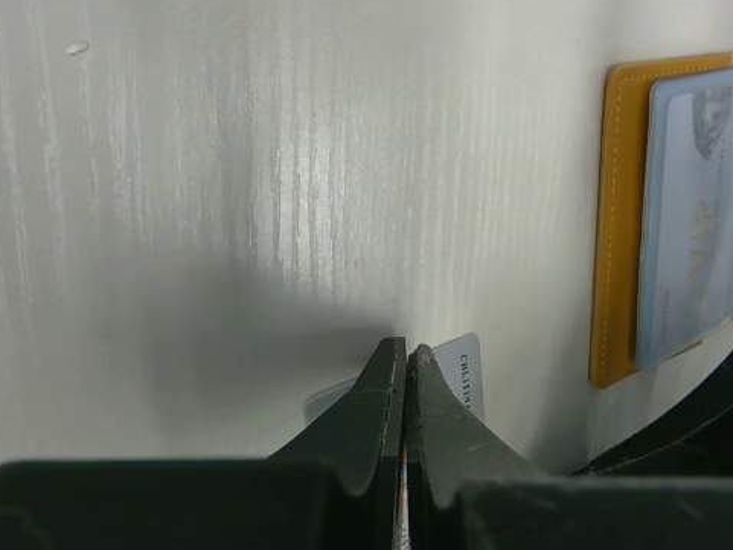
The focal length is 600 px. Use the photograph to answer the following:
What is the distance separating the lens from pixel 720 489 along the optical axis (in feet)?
0.104

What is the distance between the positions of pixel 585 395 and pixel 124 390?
0.147m

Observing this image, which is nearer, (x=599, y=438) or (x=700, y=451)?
(x=700, y=451)

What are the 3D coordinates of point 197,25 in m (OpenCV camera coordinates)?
(-0.030, -0.045, 0.108)

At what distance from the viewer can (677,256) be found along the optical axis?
0.619 ft

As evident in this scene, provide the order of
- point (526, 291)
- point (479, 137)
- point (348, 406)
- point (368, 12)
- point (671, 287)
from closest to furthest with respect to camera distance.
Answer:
point (348, 406) → point (368, 12) → point (479, 137) → point (526, 291) → point (671, 287)

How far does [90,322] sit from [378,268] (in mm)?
62

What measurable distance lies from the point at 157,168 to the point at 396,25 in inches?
2.31

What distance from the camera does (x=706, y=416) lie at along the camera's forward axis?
17.7cm

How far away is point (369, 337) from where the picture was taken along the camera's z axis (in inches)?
5.73

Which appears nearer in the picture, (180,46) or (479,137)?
(180,46)

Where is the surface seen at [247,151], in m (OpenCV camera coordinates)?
(-0.023, -0.024, 0.119)

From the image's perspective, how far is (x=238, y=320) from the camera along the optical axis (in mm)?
127

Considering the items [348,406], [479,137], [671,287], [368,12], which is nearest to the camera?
[348,406]

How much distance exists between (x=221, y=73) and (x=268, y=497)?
0.315 feet

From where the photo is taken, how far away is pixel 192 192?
0.116 meters

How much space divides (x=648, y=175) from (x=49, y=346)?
160mm

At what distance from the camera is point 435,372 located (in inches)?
4.72

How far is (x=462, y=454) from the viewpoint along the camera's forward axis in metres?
0.079

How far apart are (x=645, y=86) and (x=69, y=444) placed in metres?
0.170

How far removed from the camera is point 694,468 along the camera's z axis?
0.584ft

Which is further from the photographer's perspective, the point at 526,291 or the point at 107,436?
the point at 526,291

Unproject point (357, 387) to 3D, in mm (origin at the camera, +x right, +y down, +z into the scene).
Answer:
(-2, 21, 111)
